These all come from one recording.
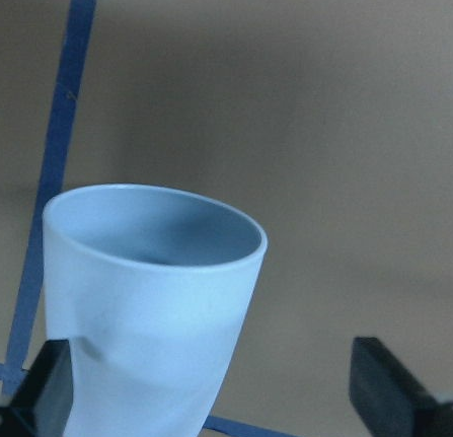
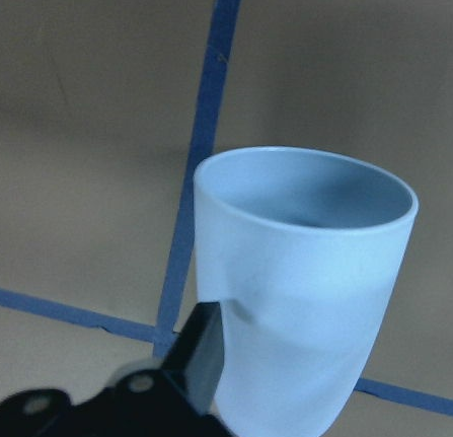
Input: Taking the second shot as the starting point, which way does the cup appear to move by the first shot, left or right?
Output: left
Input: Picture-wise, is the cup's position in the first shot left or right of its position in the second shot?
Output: left
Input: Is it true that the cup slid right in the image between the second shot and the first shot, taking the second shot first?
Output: no
